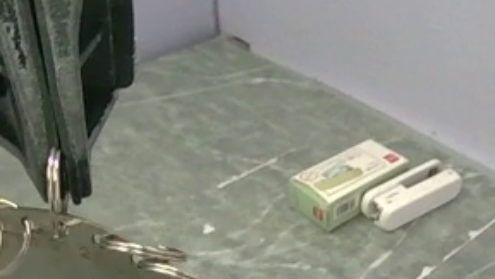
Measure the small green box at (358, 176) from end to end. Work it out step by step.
Real span ≈ 12.0 cm
Edge pixels: (298, 211), (399, 153)
Span in pixels = sqrt((399 - 298)^2 + (211 - 153)^2) = 116 px
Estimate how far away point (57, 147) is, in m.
0.17
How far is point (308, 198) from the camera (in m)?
0.64
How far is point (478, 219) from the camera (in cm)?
66.3
